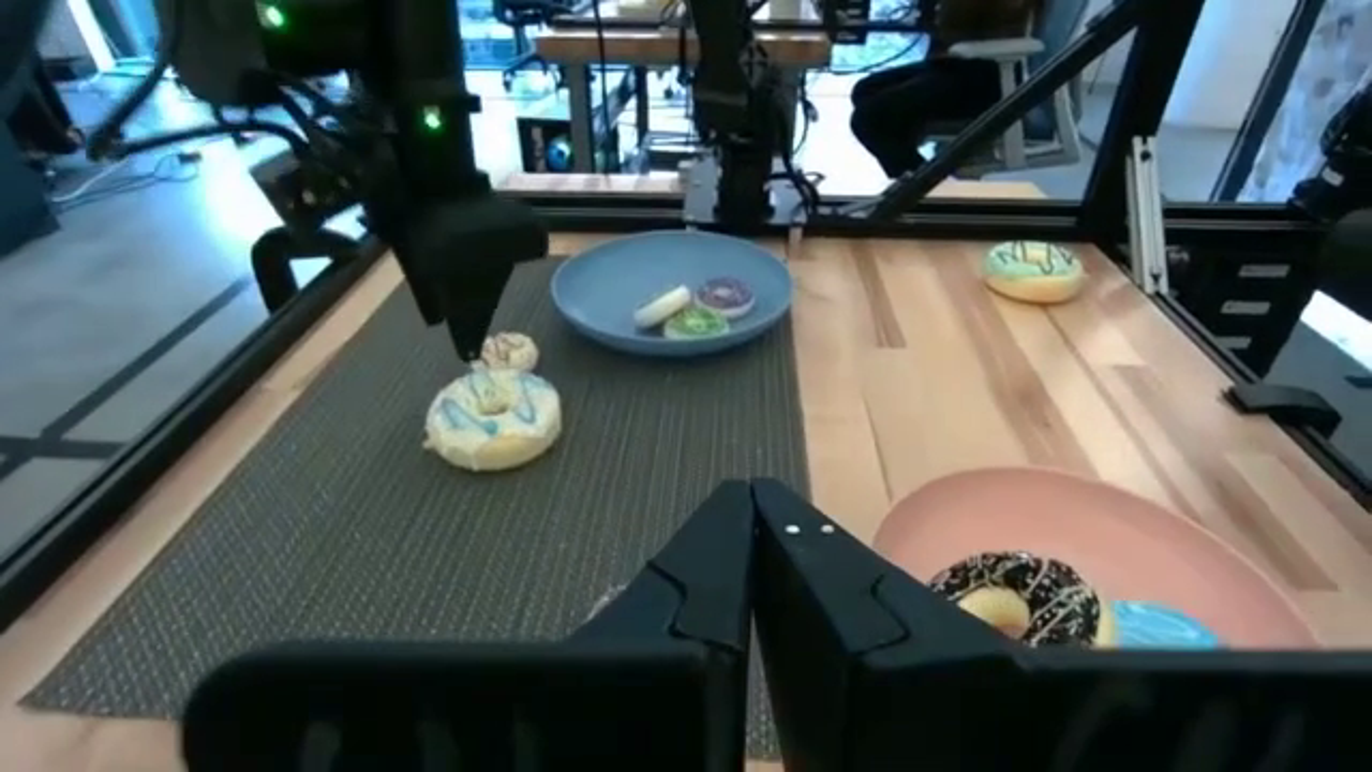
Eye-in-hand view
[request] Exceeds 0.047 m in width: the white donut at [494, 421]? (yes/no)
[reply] Yes.
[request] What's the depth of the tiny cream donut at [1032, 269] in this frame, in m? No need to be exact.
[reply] Roughly 0.62 m.
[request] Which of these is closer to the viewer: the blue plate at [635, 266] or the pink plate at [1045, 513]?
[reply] The pink plate.
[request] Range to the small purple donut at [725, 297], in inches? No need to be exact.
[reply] Roughly 23 in.
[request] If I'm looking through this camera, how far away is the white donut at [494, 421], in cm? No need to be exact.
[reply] Roughly 43 cm.
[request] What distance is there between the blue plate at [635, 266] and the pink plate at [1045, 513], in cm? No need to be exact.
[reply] Roughly 41 cm.
